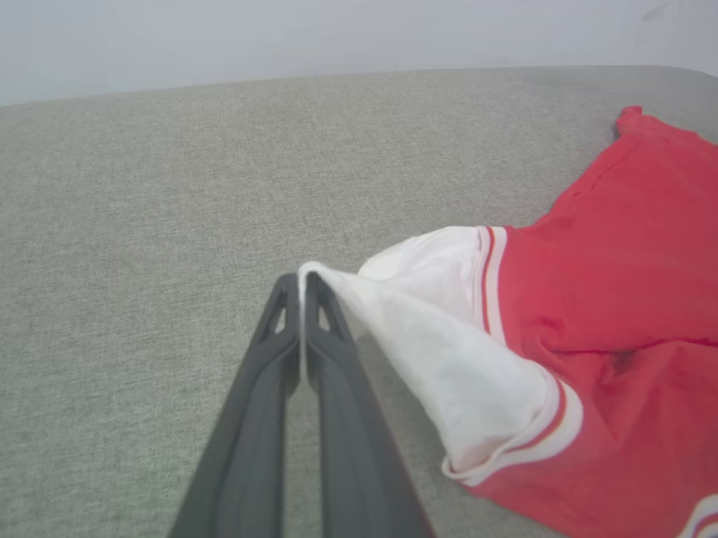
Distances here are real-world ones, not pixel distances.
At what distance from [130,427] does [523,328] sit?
181 millimetres

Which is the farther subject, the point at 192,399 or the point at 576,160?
the point at 576,160

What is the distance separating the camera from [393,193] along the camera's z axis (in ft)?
0.815

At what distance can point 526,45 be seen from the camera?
62.2cm

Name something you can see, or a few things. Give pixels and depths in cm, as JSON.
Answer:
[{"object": "garment", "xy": [665, 299], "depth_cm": 19.5}]

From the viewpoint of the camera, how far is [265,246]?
0.209 meters

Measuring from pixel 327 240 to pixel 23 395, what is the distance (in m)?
0.165

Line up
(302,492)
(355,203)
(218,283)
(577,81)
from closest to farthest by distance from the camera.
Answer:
(302,492) < (218,283) < (355,203) < (577,81)

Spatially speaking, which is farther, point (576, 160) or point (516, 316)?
point (576, 160)

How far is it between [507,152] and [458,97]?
99mm

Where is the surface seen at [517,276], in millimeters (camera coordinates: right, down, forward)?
(79, 3, 191)

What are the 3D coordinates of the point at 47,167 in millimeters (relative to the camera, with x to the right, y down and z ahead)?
(-225, -74, 236)

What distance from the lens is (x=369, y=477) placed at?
0.057 m

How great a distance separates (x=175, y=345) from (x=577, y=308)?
194mm

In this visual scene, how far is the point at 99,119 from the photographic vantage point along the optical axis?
286 millimetres

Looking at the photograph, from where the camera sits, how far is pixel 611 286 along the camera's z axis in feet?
0.645

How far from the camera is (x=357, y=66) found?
0.552m

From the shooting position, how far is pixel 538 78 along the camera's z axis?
0.411 m
